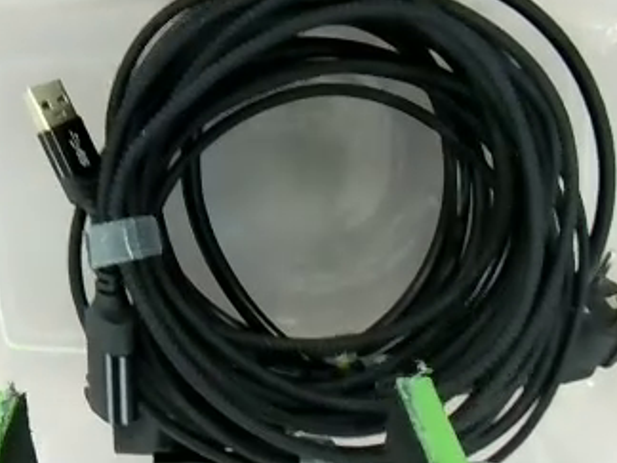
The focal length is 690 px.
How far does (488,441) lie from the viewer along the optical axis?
0.693 ft

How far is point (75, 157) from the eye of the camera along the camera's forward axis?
0.660 ft

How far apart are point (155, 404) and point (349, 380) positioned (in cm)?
6.3

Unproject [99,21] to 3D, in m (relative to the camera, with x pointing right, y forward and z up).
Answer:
(-0.074, 0.232, 0.076)

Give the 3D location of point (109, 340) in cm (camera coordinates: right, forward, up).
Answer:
(-5.9, 19.7, -3.2)

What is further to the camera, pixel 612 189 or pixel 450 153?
pixel 450 153

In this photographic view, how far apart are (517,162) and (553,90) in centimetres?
2.7

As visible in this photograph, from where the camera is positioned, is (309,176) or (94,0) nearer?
(94,0)

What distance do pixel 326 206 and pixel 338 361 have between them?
2.55 inches

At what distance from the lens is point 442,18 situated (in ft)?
0.673

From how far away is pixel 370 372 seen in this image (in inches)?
8.80

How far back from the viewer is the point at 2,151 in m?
0.244

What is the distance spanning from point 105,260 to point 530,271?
131 millimetres

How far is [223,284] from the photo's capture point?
0.232 meters

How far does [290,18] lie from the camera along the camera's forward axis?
0.202 meters

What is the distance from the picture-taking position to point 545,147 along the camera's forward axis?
0.216m
